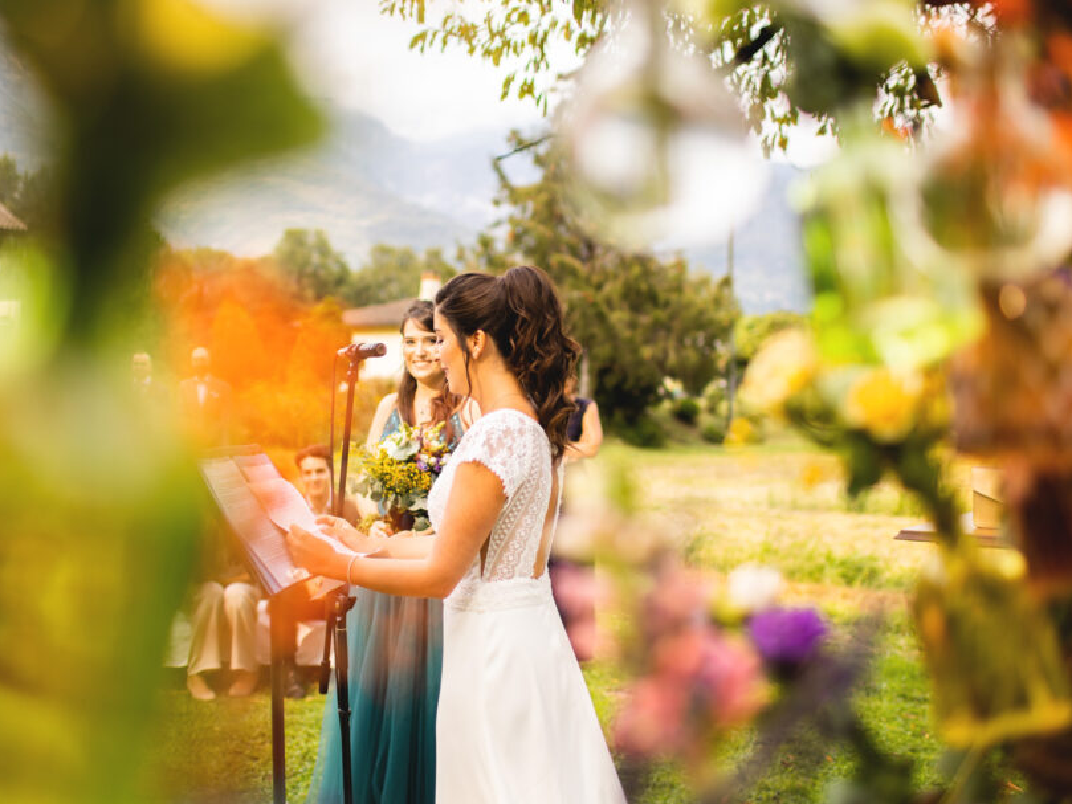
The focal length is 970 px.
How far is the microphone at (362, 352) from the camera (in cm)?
316.0
